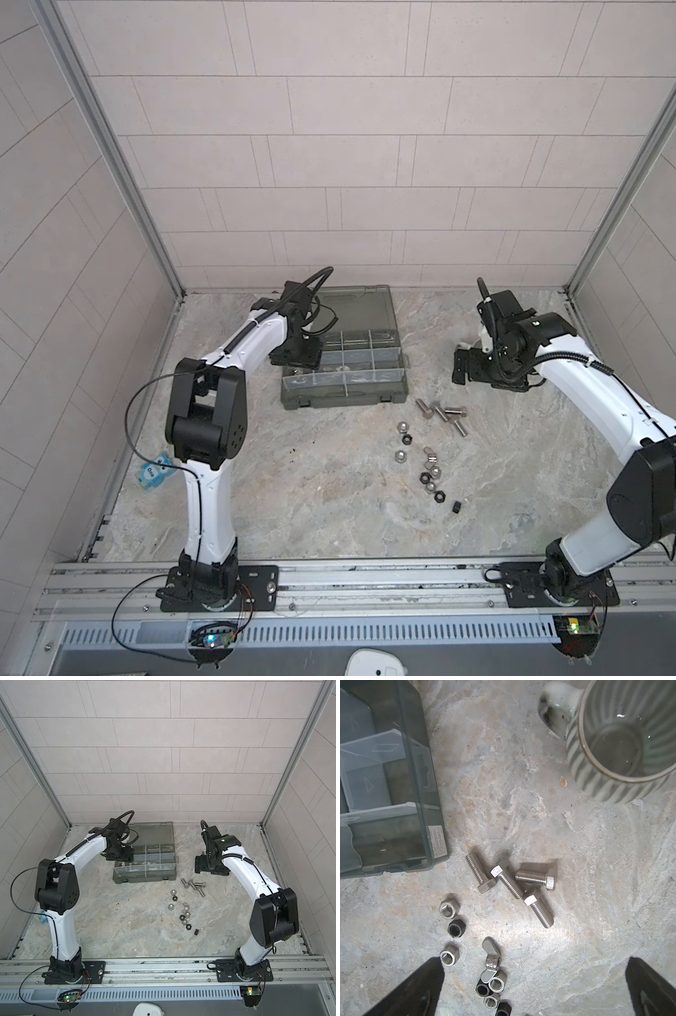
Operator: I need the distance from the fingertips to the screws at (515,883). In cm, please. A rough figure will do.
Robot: 15 cm
